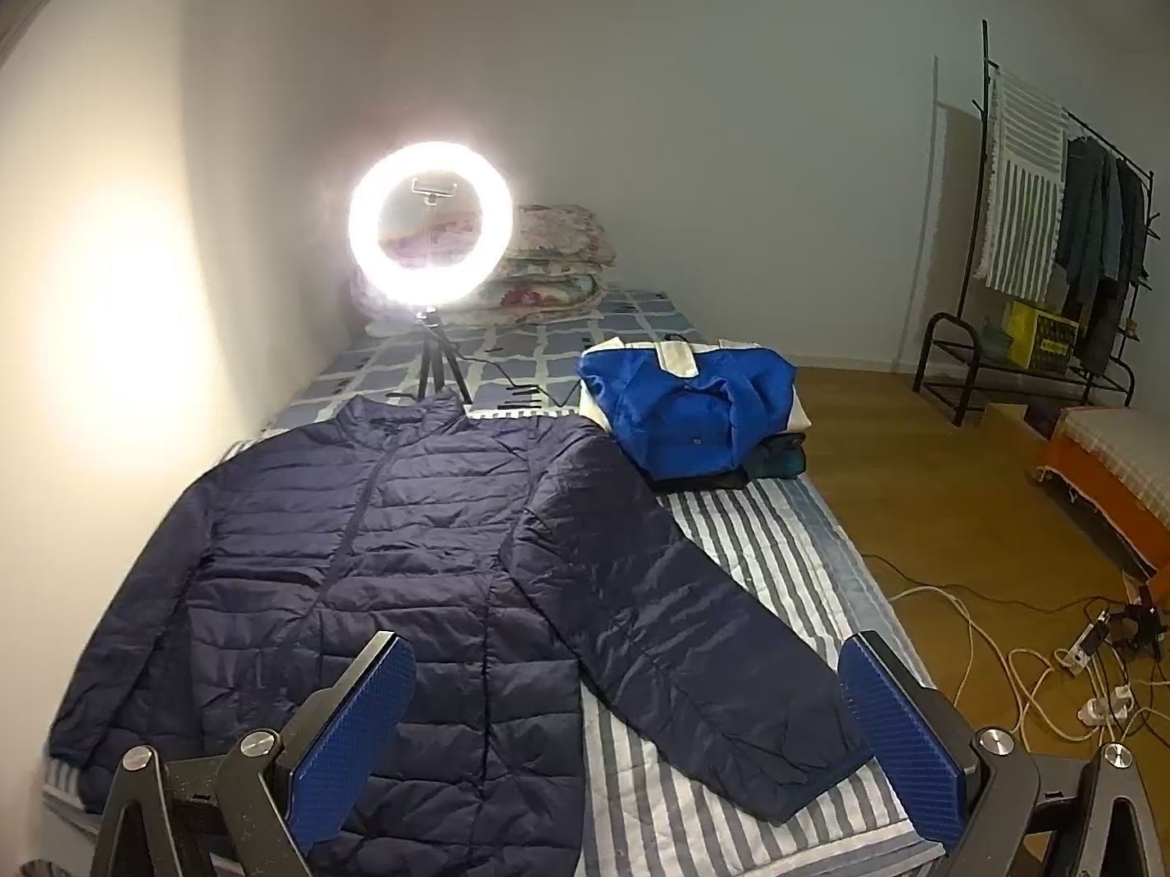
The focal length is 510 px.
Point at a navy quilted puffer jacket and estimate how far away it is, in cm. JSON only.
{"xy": [516, 549], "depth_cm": 51.5}
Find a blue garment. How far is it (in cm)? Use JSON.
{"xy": [680, 427], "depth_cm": 66.7}
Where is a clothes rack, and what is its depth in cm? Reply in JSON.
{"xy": [967, 352], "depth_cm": 160.6}
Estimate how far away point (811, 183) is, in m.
1.509
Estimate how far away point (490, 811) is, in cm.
29.6
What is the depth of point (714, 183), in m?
1.501
